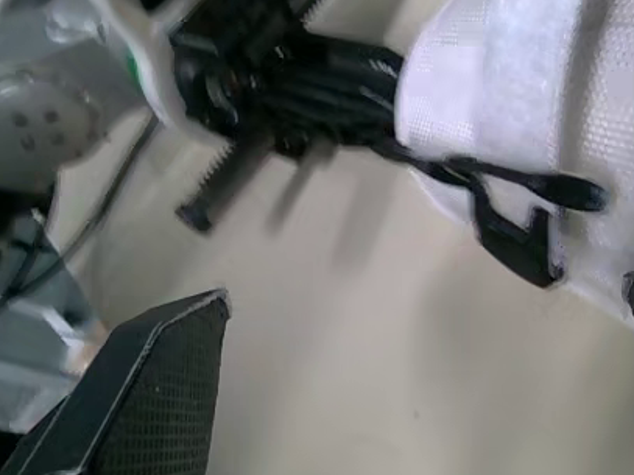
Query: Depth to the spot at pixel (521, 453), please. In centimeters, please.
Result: 14.1 cm or so.
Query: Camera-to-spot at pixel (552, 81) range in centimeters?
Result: Depth: 9.4 cm.
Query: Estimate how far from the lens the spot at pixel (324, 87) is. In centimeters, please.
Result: It's roughly 19.9 cm from the lens.
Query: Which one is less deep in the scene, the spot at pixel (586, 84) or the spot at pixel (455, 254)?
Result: The spot at pixel (586, 84) is in front.
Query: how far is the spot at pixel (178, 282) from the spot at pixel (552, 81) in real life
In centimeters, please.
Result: It comes to 21.1 cm.
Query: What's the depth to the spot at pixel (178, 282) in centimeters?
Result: Roughly 27.7 cm from the viewpoint.
